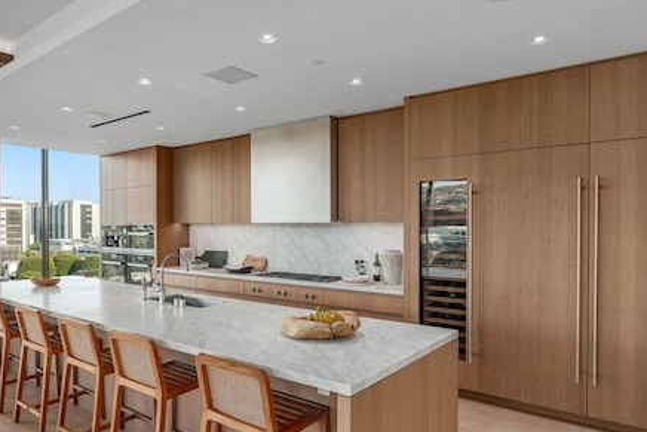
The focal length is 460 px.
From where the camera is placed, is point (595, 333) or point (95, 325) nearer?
point (95, 325)

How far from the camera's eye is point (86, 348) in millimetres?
2570

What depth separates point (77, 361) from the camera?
2.64m

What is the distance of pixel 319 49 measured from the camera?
302cm

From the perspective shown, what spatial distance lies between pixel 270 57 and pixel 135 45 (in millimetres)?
864

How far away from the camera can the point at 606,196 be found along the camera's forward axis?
10.8ft

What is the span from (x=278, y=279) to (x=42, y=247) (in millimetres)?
3979

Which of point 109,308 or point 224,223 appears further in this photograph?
point 224,223

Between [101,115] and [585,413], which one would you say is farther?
[101,115]

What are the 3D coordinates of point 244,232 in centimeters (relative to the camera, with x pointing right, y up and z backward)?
(-107, -22, -610)

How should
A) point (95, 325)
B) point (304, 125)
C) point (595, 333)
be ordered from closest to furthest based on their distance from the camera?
point (95, 325) < point (595, 333) < point (304, 125)

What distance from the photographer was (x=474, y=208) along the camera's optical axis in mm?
3774

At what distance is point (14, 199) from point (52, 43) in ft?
13.8

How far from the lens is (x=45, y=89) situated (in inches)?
144

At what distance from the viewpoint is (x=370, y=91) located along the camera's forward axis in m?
3.97

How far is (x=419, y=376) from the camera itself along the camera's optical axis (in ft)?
6.90

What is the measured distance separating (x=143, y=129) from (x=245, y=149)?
1.22 metres

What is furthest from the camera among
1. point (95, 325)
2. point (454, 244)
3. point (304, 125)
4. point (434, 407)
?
point (304, 125)

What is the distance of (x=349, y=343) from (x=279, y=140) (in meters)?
3.36

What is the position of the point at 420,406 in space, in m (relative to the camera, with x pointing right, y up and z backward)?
(0.43, -0.85, -2.10)

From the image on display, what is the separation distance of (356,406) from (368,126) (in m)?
3.44

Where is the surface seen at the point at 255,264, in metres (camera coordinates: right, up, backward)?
(-0.86, -0.62, -5.78)

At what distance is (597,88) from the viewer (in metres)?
3.34
